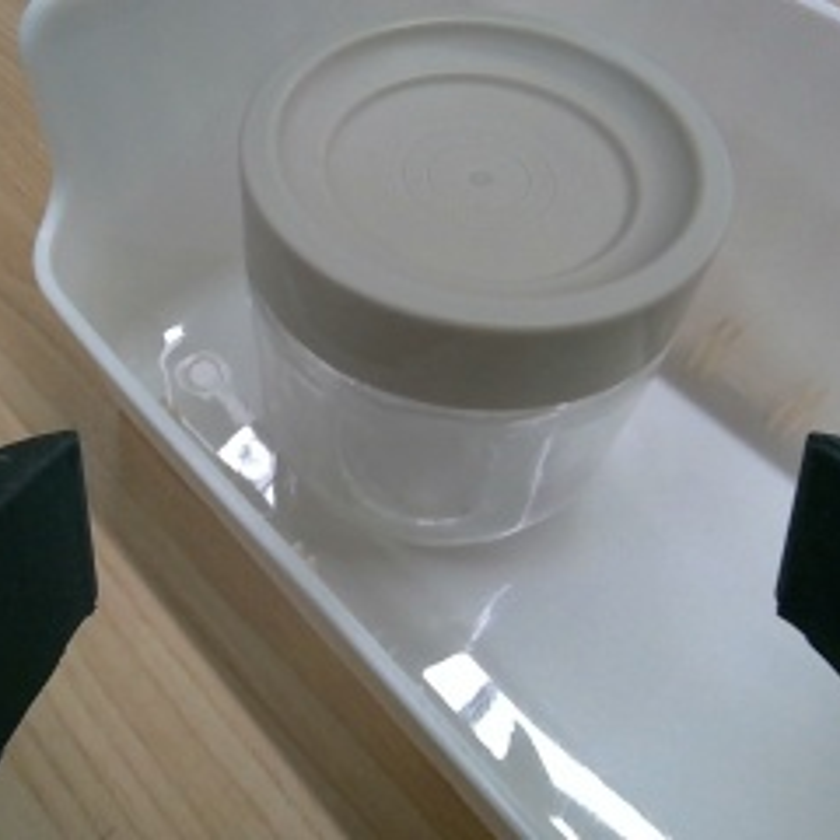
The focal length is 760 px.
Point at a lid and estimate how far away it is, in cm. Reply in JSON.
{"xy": [488, 183], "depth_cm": 12.7}
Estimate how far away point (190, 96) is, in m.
0.176
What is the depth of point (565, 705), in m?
0.161
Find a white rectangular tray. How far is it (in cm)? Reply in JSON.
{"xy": [593, 670], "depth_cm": 16.5}
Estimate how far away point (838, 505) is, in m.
0.082
